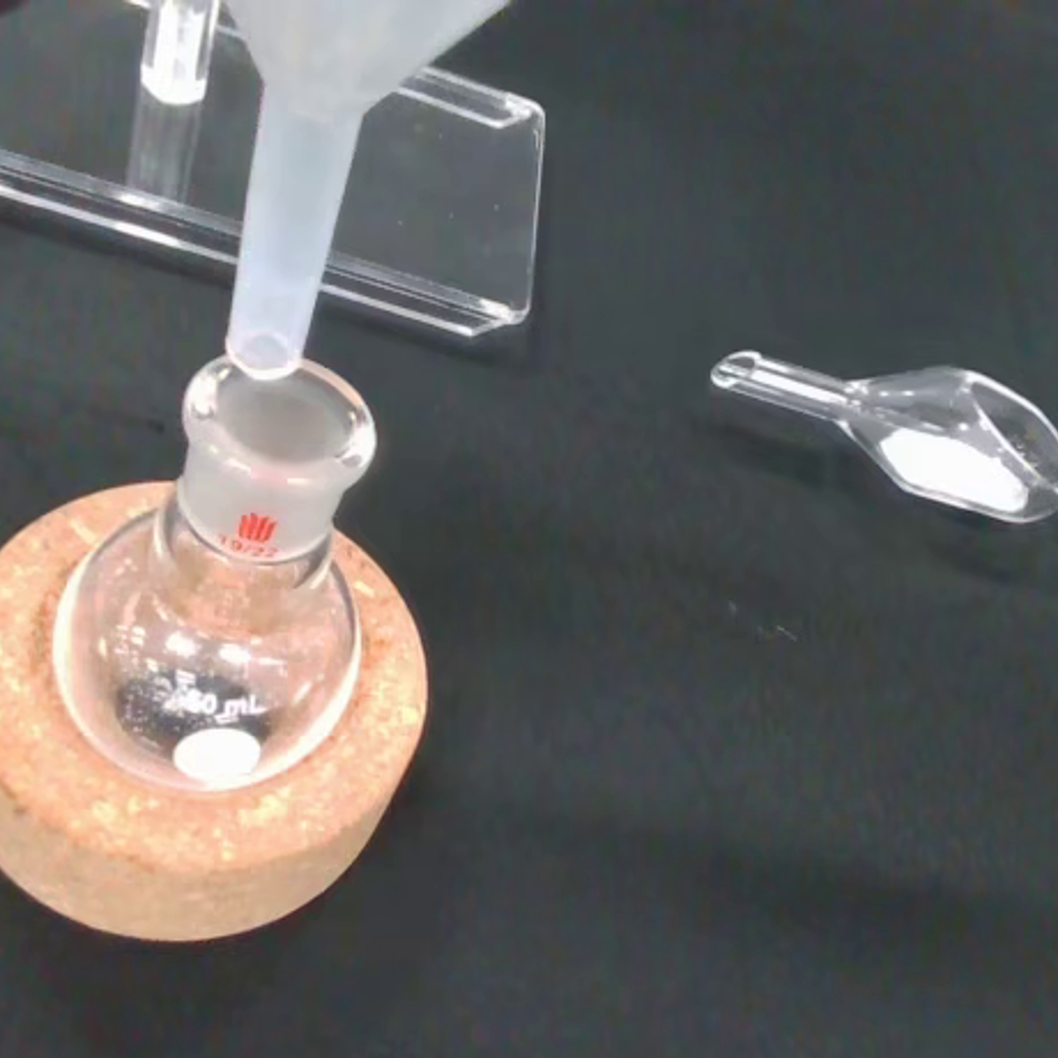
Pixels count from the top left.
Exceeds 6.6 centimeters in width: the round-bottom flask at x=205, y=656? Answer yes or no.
no
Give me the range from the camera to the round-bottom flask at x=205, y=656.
21.8 centimeters
